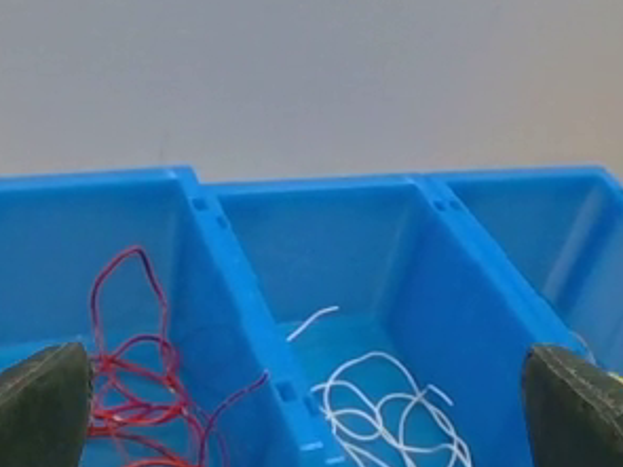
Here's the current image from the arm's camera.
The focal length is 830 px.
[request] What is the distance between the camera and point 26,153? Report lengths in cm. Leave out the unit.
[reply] 56.3
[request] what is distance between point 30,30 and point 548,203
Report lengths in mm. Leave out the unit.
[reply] 353
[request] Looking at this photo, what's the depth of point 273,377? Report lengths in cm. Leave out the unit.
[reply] 35.7
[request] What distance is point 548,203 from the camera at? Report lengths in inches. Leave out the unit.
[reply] 22.2
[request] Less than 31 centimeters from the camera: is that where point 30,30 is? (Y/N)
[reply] N
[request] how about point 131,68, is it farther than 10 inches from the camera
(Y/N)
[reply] Y
